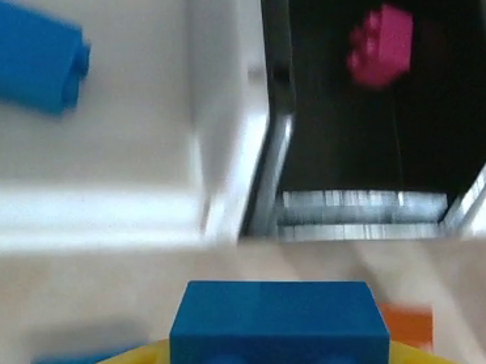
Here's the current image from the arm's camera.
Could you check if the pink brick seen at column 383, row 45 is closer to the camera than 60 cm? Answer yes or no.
Yes.
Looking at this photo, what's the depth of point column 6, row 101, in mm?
Around 234 mm.
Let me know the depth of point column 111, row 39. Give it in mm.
Around 258 mm.
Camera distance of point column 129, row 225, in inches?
Around 8.1 in.
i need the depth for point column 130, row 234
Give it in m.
Around 0.209 m.
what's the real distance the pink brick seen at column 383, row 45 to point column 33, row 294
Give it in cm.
Around 20.8 cm.
